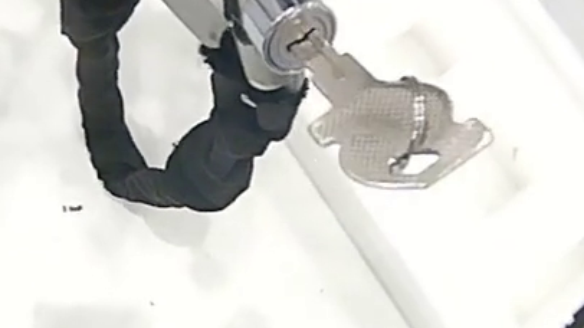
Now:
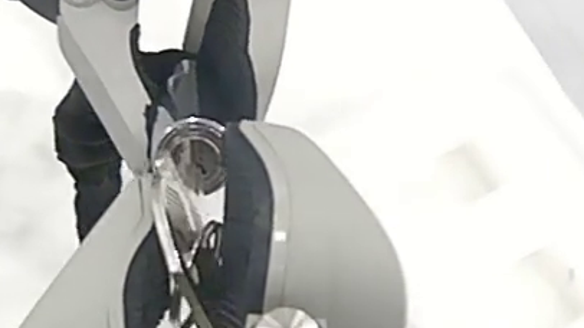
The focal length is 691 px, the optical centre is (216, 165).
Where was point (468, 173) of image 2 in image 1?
[418, 54]
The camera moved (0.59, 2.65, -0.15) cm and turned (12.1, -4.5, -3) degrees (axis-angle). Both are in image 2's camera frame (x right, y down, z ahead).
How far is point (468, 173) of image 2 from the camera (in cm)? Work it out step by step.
In image 1: (418, 54)
Lens distortion: small
Corrected for the turn = (418, 54) rotated by (-12.1, 4.5, 3) degrees = (478, 212)
Disparity in y = 212 - 173 = 39 px
Pixels from centre = 212 - 165 = 47 px
Depth = (focal length × move down - pixels from centre × move ahead) / disparity = (691 × 2.65 - 47 × (-0.15)) / 39 = (1831.15 - (-7.05)) / 39 = 1838.2 / 39 = 47.1 cm
